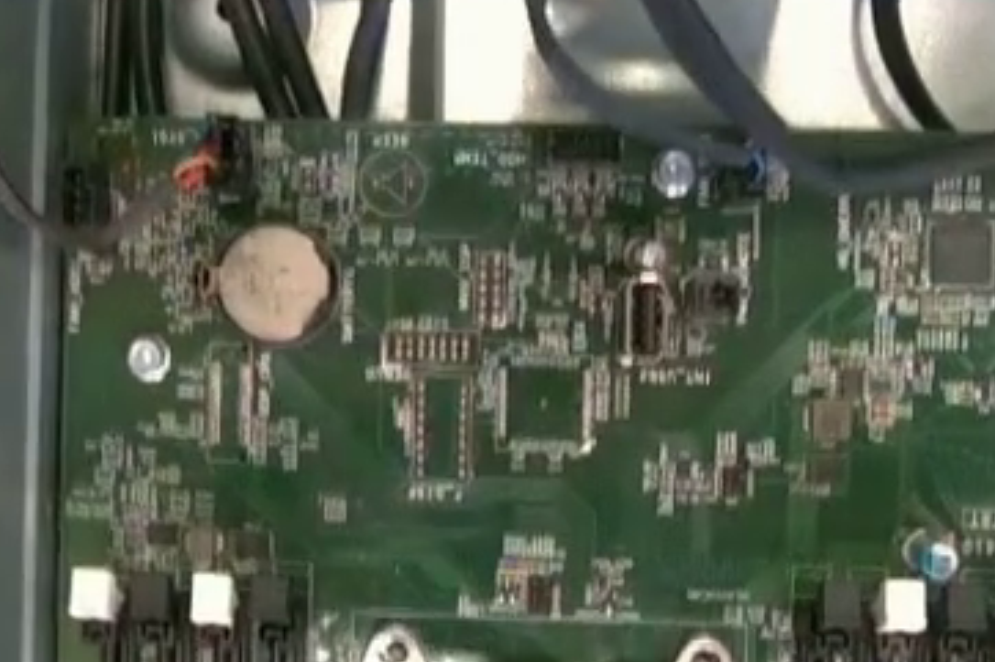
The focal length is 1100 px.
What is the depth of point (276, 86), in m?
0.207
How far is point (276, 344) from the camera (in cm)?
19.8
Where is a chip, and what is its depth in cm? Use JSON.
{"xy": [963, 243], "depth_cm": 19.4}
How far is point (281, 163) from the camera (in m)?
0.198
